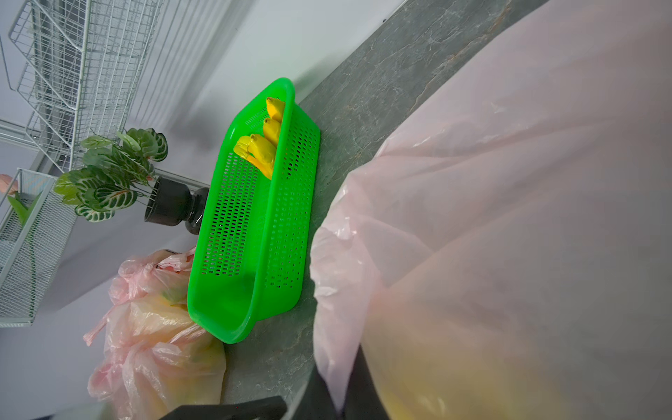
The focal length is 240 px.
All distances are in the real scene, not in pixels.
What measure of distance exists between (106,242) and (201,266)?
39.9 centimetres

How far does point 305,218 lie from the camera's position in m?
0.372

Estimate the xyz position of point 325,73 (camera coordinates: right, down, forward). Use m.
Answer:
(-0.025, -0.250, 0.482)

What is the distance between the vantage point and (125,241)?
650mm

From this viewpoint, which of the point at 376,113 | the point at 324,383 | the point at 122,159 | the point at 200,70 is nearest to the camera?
the point at 324,383

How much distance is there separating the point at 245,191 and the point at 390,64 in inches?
14.52

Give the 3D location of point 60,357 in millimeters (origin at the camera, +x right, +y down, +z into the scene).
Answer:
(-617, 318, 524)

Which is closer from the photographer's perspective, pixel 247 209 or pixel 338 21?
pixel 338 21

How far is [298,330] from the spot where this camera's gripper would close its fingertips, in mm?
290

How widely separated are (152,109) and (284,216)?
484 millimetres

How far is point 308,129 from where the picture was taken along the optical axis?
392 millimetres

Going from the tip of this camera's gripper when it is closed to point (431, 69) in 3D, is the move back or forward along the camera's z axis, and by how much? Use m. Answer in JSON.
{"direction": "forward", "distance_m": 0.201}

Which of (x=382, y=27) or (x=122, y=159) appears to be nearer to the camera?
(x=382, y=27)

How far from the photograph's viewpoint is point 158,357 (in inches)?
15.31

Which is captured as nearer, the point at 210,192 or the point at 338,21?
the point at 338,21

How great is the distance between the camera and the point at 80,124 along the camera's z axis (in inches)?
14.05

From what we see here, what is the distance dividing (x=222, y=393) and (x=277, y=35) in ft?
2.065

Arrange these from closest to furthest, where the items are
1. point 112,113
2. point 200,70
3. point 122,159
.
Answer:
point 112,113, point 122,159, point 200,70

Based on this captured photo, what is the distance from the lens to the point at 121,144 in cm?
46.2

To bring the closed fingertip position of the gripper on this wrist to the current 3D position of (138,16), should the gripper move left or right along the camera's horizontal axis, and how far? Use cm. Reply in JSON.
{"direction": "left", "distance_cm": 22.5}

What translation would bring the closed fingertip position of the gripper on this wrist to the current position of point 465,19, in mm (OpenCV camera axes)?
(152, -255, 185)

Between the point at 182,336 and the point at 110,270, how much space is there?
1.276ft

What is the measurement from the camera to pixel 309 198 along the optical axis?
38.3 centimetres

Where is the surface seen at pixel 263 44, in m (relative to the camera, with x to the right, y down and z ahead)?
(-0.137, -0.274, 0.432)

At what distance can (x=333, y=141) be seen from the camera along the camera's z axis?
400 millimetres

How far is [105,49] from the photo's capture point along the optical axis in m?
0.272

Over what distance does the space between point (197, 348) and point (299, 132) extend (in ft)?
1.289
